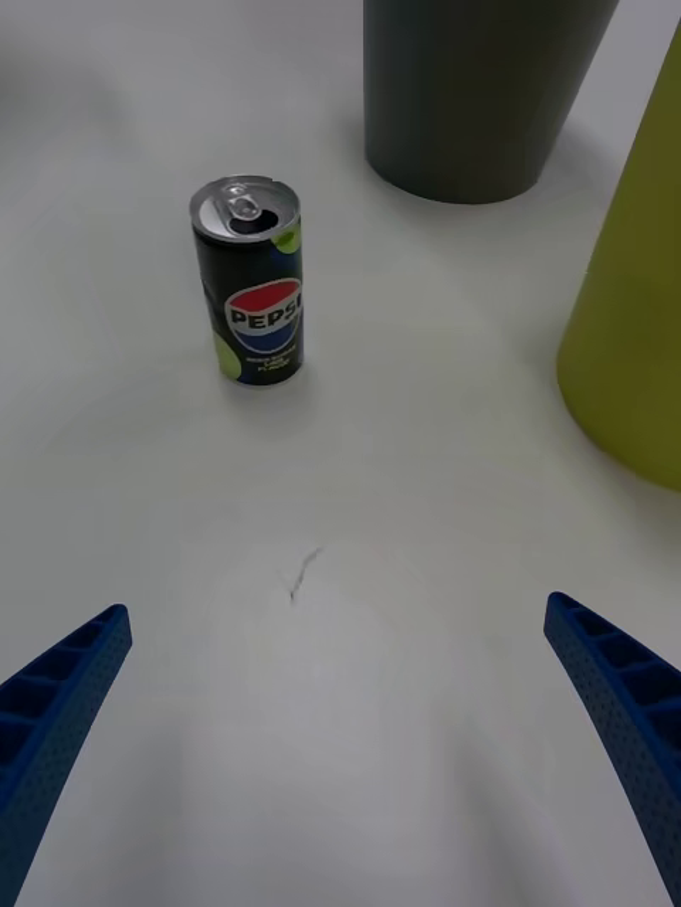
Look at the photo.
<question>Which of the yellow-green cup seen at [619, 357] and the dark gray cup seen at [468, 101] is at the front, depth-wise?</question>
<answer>The yellow-green cup.</answer>
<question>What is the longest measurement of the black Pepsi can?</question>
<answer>0.108 meters.</answer>
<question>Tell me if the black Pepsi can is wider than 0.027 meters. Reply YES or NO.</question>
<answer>YES.</answer>
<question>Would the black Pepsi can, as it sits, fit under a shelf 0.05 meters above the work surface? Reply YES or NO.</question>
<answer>NO.</answer>
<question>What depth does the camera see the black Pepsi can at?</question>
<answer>0.253 meters.</answer>
